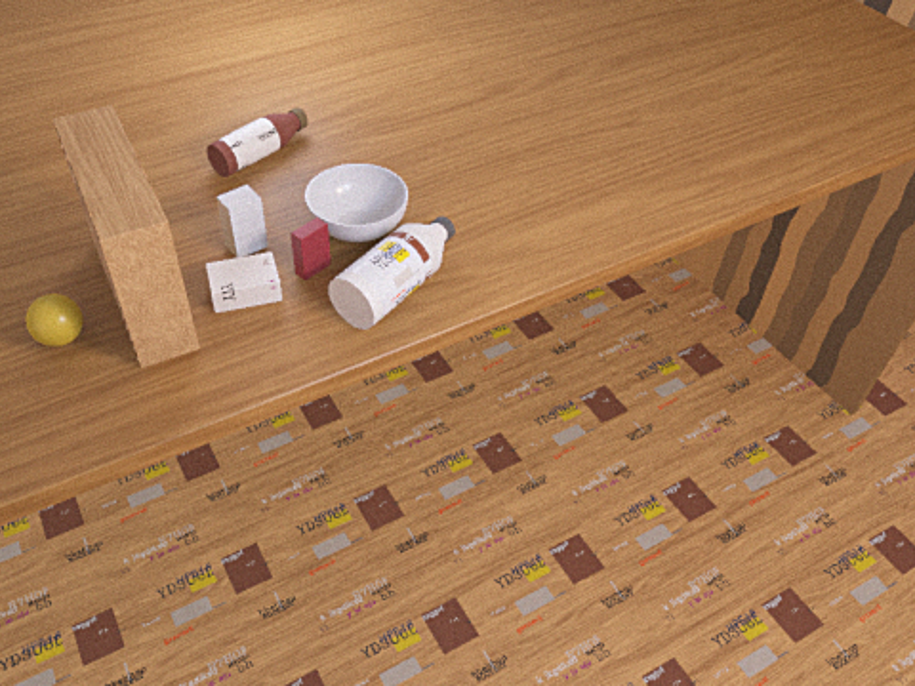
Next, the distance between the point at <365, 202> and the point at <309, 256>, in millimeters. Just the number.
147

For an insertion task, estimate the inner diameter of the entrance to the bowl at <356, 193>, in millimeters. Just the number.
121

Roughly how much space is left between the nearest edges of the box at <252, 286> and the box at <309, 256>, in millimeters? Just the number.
23

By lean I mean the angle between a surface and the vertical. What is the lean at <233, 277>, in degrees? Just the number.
90

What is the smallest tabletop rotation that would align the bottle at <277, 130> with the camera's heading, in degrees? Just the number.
38

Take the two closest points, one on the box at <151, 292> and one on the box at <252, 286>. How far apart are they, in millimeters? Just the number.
32

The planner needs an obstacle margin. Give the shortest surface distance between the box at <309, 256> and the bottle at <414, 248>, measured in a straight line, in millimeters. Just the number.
53

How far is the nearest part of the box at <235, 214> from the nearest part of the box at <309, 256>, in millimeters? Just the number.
62

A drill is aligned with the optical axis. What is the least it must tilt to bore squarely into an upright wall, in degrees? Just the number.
47

